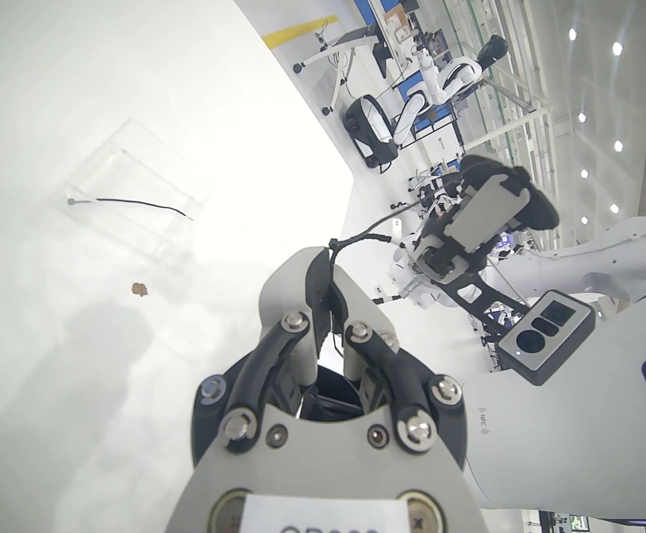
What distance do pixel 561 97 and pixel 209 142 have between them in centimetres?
652.1

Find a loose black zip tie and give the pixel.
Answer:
[135, 202]

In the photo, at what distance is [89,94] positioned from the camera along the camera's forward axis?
0.713 ft

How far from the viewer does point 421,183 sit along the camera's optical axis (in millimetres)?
3820

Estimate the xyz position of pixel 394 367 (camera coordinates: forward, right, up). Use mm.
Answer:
(74, 20, -31)

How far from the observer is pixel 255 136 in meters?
0.402

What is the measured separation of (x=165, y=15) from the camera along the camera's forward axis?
309 millimetres

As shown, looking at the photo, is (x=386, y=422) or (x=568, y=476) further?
(x=568, y=476)

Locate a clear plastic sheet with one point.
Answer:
[146,151]

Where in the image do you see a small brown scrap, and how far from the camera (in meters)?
[139,289], 0.217 meters

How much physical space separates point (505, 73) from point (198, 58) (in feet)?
21.258

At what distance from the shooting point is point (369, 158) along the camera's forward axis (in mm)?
2606

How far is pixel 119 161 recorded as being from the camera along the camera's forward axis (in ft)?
0.751

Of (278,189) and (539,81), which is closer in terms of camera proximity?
(278,189)

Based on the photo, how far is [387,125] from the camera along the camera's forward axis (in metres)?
2.378

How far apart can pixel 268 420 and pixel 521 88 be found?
6.726 metres

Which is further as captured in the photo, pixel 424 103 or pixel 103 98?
pixel 424 103

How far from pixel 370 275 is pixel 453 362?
6.382 ft

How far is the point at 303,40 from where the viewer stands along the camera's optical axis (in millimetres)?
2254

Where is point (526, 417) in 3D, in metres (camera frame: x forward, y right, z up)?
(0.333, 0.292, -0.224)
